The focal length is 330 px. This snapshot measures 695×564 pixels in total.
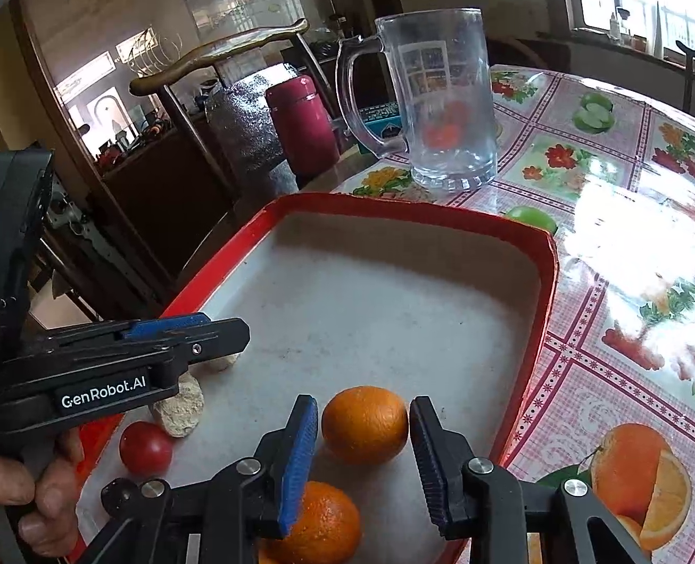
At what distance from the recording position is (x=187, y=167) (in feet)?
3.072

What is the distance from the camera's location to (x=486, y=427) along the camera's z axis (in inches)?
4.71

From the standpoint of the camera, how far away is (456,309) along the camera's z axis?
0.168 m

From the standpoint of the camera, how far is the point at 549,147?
0.263 m

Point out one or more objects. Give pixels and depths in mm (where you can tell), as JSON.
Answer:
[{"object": "glass mug", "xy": [438, 98]}, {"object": "orange", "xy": [364, 423], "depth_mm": 106}, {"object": "red-rimmed tray", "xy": [544, 295]}]

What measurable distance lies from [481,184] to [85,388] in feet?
0.943

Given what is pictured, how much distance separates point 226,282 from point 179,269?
3.411 ft

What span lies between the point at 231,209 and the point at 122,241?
79.0 cm

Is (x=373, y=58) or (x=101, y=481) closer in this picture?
(x=101, y=481)

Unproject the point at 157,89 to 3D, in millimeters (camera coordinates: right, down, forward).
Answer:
(-354, -373, 458)

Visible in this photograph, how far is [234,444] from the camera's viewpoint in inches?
5.77

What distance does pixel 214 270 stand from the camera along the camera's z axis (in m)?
0.221

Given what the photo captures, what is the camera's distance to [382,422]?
0.106 m

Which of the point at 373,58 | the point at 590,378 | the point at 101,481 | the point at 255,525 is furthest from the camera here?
the point at 373,58

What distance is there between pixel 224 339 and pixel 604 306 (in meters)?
0.211

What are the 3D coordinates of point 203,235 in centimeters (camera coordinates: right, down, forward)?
(-51.9, -17.8, 109.4)

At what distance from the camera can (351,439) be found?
10.5 cm

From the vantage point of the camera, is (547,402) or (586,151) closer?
(547,402)
